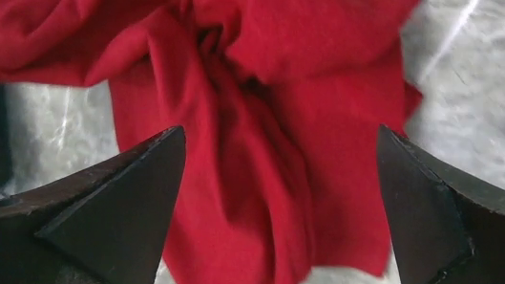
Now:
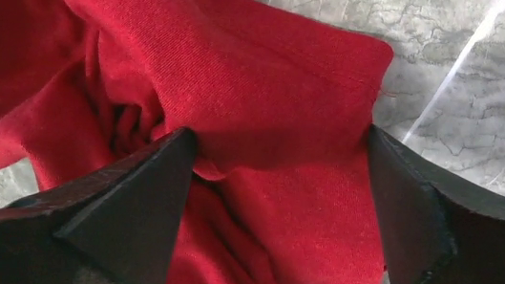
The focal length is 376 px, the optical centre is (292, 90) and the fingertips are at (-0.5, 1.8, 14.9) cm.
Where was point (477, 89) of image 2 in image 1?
[485, 27]
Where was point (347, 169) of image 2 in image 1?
[378, 85]
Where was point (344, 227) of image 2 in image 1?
[371, 138]
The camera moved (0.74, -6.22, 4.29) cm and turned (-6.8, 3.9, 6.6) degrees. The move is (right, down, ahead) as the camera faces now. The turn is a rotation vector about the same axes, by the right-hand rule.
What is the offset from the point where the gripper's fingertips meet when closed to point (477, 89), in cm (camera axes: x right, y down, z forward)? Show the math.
Same point in image 1: (485, 27)
Lens distortion: small
With the camera's turn undone = (485, 27) rotated by (6.8, -3.9, -6.6) degrees = (448, -38)
Shift in y = -38 - 89 = -127 px
Pixels from centre = -38 - 90 = -128 px
Depth = (focal length × move down - pixels from centre × move ahead) / shift = (376 × (-6.22) - (-128) × 4.29) / (-127) = (-2338.72 - (-549.12)) / (-127) = -1789.6 / (-127) = 14.1 cm
Right of the camera = (x - centre x) × depth / focal length = (477 - 292) × 14.1 / 376 = 6.9 cm
Down from the camera = (y - centre y) × depth / focal length = (89 - 90) × 14.1 / 376 = 0.0 cm
Offset = (right, down, depth) - fingertips = (6.9, 0.0, 14.1) - (-0.5, 1.8, 14.9) = (7.4, -1.8, -0.8) cm
Between the fingers? no
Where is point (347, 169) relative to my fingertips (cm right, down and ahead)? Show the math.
Same point in image 1: (378, 85)
Lens distortion: small
With the camera's turn undone = (378, 85) rotated by (6.8, -3.9, -6.6) degrees = (348, 32)
Shift in y = 32 - 169 = -137 px
Pixels from centre = 32 - 90 = -58 px
Depth = (focal length × move down - pixels from centre × move ahead) / shift = (376 × (-6.22) - (-58) × 4.29) / (-137) = (-2338.72 - (-248.82)) / (-137) = -2089.9 / (-137) = 15.3 cm
Right of the camera = (x - centre x) × depth / focal length = (347 - 292) × 15.3 / 376 = 2.2 cm
Down from the camera = (y - centre y) × depth / focal length = (169 - 90) × 15.3 / 376 = 3.2 cm
Offset = (right, down, depth) - fingertips = (2.2, 3.2, 15.3) - (-0.5, 1.8, 14.9) = (2.7, 1.4, 0.4) cm
Between the fingers? maybe
